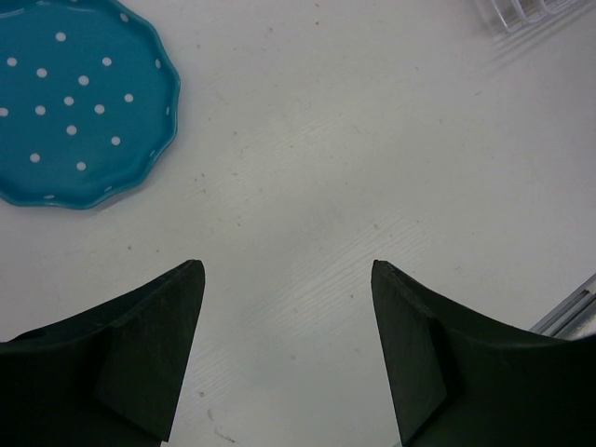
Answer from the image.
<question>depth from camera for the spot at pixel (546,279)</question>
<answer>435 millimeters</answer>
<question>distance from camera to the spot at pixel (216,129)?</question>
<answer>350 millimeters</answer>
<question>Who's farther from the camera here, the spot at pixel (107,33) or the spot at pixel (472,130)?</question>
<answer>the spot at pixel (472,130)</answer>
